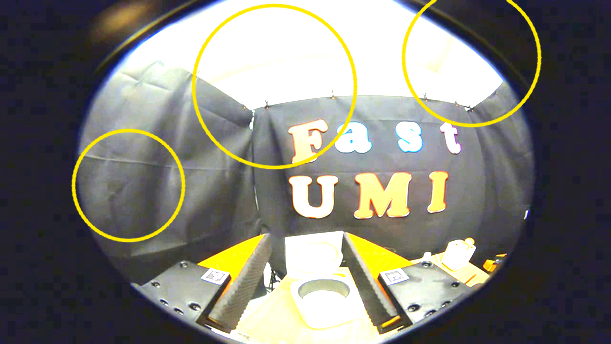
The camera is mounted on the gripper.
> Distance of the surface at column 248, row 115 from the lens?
1171 millimetres.
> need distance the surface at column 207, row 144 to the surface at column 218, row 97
389 millimetres.
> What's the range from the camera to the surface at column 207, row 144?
737 millimetres.
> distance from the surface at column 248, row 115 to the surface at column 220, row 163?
605 millimetres.
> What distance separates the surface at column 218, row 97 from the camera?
785 millimetres.
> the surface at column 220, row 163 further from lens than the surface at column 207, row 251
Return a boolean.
True
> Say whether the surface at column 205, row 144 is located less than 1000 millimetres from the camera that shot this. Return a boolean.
True
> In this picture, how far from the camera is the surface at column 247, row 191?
1038 millimetres.
